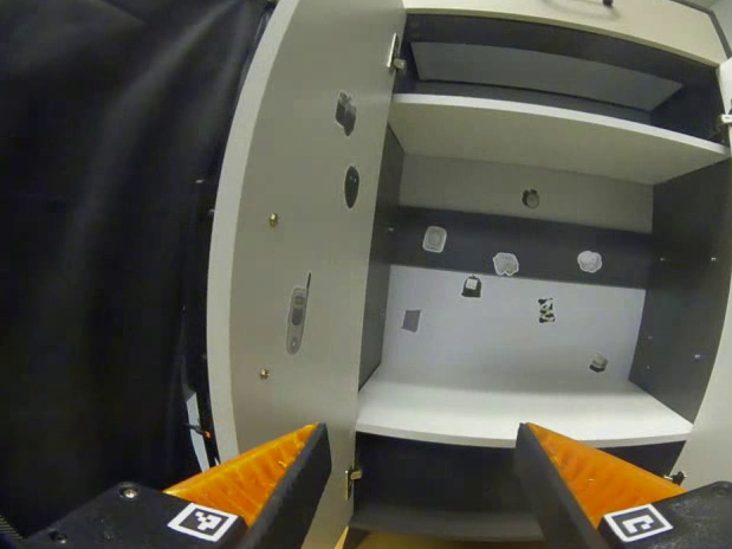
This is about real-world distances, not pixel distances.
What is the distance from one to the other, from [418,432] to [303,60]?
1.377ft

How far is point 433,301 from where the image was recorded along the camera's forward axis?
26.08 inches

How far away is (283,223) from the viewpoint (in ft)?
0.69

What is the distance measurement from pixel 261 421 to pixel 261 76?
8.35 inches

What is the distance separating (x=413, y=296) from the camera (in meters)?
0.67

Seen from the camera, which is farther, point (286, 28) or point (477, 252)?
point (477, 252)

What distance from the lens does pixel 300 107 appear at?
20.3 centimetres

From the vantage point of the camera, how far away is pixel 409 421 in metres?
0.43

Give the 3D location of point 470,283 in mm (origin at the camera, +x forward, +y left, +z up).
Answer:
(642, -181, -18)

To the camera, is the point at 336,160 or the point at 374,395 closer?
the point at 336,160

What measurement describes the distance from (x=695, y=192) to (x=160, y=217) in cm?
87.7

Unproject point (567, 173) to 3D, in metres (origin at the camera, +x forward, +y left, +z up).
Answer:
(0.584, -0.354, 0.207)

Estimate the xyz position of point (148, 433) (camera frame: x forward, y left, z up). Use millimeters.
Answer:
(594, 441, -349)

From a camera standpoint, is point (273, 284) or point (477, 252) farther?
point (477, 252)

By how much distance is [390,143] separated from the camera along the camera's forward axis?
521 mm

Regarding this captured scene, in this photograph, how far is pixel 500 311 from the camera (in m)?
0.63

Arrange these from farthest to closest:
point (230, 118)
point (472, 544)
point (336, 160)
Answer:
point (230, 118) → point (472, 544) → point (336, 160)

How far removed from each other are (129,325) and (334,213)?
1.620 ft

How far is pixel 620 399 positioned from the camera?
471mm

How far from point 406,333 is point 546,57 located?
0.59m

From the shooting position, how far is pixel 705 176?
365 mm

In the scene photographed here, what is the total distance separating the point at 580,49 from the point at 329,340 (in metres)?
0.54

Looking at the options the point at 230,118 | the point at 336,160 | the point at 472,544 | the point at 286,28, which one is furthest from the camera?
the point at 230,118
